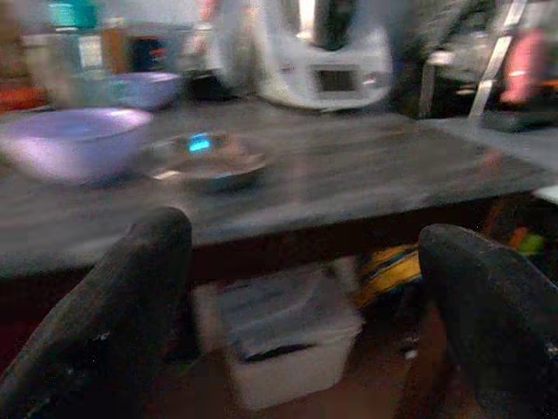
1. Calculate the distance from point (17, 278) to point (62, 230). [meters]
It's about 0.055m.
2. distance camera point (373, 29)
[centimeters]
I'd estimate 78.0cm.
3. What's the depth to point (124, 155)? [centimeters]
Roughly 36.9cm.
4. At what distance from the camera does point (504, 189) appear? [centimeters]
Its depth is about 43.4cm.
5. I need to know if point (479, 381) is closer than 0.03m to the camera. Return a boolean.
false
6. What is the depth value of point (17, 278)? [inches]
That's 10.6in.
